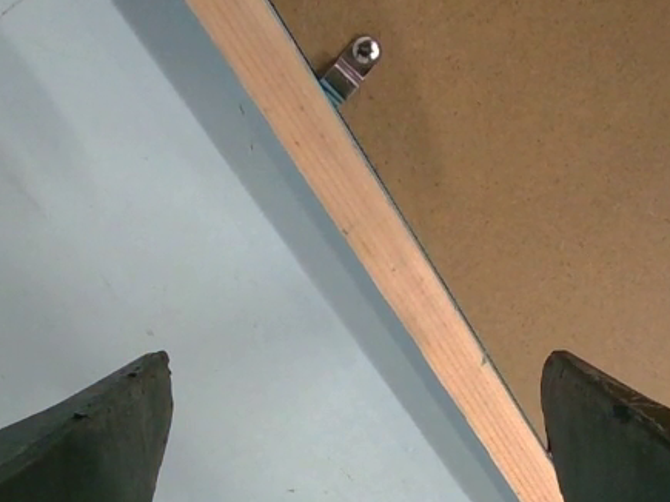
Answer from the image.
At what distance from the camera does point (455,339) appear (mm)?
180 mm

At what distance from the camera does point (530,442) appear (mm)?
195 mm

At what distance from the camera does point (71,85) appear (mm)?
169 mm

